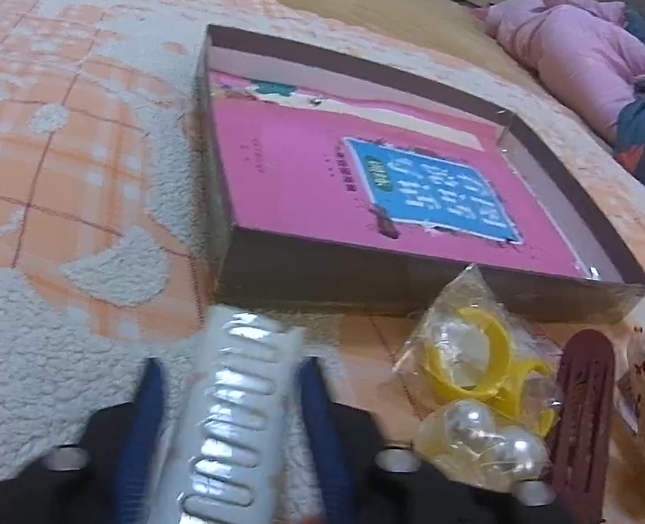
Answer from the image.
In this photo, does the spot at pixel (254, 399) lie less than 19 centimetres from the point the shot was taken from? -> yes
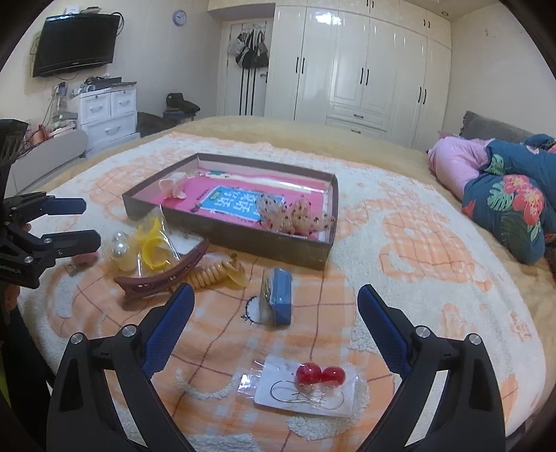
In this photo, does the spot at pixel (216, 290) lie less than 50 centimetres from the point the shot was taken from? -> yes
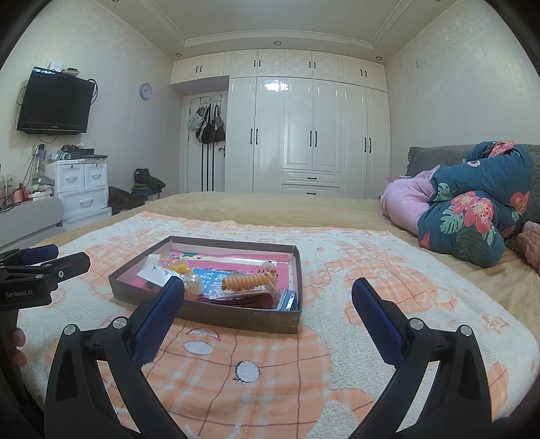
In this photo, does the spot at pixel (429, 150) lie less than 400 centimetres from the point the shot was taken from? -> yes
